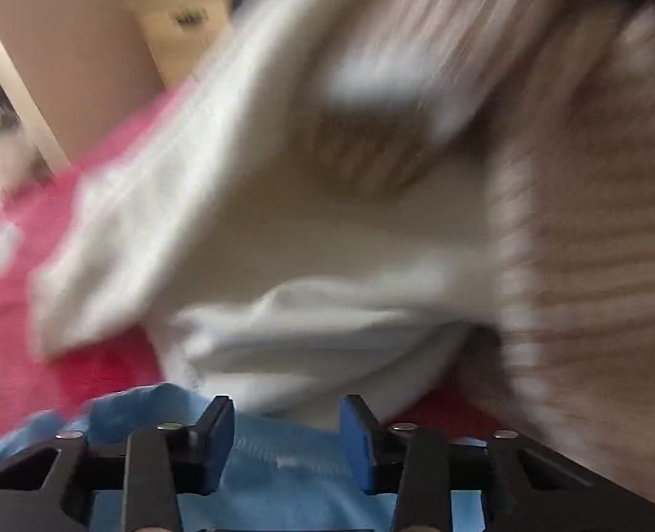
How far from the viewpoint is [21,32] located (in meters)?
1.001

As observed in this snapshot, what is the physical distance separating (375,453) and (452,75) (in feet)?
0.414

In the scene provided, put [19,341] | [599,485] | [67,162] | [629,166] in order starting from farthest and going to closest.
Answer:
[67,162] → [19,341] → [629,166] → [599,485]

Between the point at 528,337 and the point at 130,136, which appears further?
the point at 130,136

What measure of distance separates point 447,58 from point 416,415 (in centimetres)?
16.8

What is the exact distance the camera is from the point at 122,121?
1.376 m

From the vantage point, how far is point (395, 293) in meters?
0.180

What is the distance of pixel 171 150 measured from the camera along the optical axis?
0.223 metres

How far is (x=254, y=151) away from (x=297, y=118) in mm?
23

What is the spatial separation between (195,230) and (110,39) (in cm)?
138.4

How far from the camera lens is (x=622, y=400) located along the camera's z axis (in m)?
0.159

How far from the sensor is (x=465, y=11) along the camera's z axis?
147 mm

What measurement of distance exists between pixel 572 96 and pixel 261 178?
141 millimetres

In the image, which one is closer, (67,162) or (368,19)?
(368,19)

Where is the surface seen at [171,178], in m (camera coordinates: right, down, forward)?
(-0.076, -0.044, 0.217)

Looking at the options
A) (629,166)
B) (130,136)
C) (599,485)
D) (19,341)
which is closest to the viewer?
(599,485)

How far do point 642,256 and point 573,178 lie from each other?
0.043 meters

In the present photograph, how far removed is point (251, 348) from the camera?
200 mm

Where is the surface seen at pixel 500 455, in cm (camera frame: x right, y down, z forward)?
(3.4, 3.6, 7.9)

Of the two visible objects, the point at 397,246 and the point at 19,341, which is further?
the point at 19,341

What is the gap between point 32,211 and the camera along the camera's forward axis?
44.3 centimetres

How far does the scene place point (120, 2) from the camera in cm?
118.0

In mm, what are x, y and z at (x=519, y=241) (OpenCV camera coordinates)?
(70, -10, 158)
